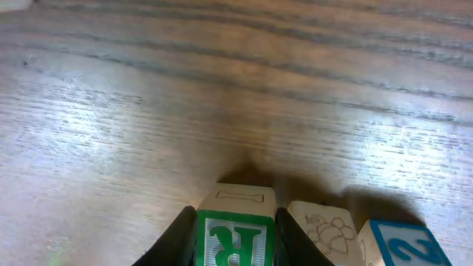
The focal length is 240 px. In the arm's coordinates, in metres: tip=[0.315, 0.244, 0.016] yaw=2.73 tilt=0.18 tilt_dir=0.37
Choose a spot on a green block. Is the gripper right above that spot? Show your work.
Green block: at (236, 242)
Where the gripper would land: (233, 220)
Offset right in the picture: about 0.002 m
Offset up in the picture: about 0.004 m
Picture right, in the arm's axes = (cos(yaw), sin(yaw)) = (cos(2.73), sin(2.73)) = (-0.916, 0.400)
Picture up, in the arm's axes = (-sin(yaw), cos(yaw)) = (-0.400, -0.916)
Move = offset right * picture right + offset up * picture up = 0.002 * (-0.916, 0.400) + 0.004 * (-0.400, -0.916) = (-0.003, -0.003) m
New position = tip + move = (0.315, 0.244) + (-0.003, -0.003) = (0.312, 0.241) m
Length of the move = sqrt((-0.003)^2 + (-0.003)^2) = 0.004 m
Lined up (within 0.02 m)? 0.004 < 0.02, so yes
